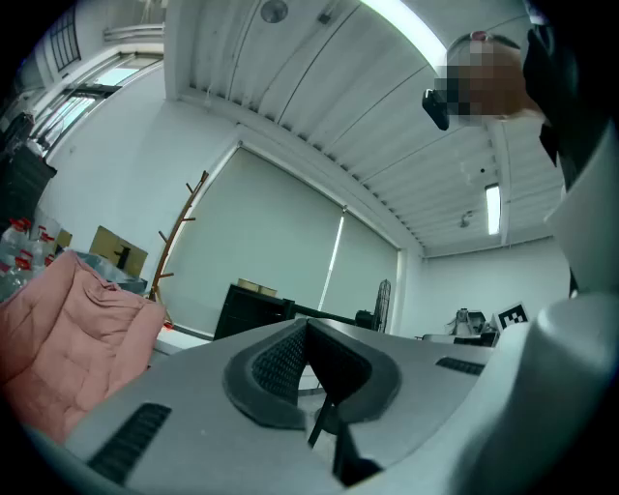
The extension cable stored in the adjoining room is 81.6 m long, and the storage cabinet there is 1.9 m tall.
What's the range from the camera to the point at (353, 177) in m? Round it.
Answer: About 2.0m
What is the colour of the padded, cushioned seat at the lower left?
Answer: The padded seat is pink.
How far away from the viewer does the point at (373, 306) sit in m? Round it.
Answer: About 2.2m
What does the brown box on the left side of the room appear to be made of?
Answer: Cardboard
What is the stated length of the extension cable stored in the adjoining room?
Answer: The extension cable is stated to be 81.6 m long.
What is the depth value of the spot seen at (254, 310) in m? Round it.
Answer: About 0.8m
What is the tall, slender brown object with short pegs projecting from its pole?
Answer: A coat stand
